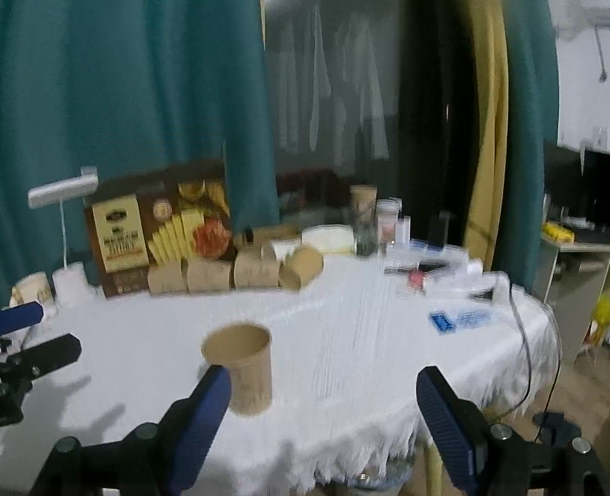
measured distance the point at (283, 396) to the point at (209, 327) (cm) = 21
measured distance the point at (80, 161) to the point at (142, 184) (cm) = 23
measured distance the point at (274, 322) to the point at (412, 379) (cm) = 24
far object the point at (80, 161) vs the point at (274, 322) = point at (80, 161)
the point at (283, 396) distance from viewpoint (cm) = 32
the point at (412, 379) range from camera (cm) = 33
d_depth(the point at (373, 116), the point at (142, 184)) (cm) = 87
